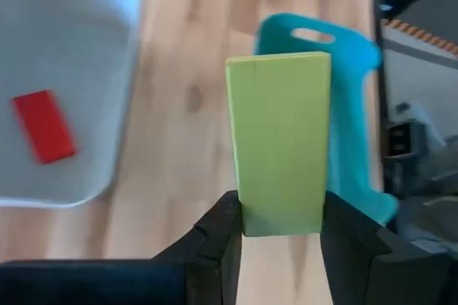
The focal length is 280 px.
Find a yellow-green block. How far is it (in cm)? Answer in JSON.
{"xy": [279, 83], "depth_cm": 8.1}
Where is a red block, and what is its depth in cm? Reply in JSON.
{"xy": [48, 133], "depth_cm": 23.8}
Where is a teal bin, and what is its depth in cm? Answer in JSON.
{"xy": [354, 52], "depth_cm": 31.2}
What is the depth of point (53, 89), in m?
0.26
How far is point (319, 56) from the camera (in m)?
0.08
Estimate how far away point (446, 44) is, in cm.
186.9
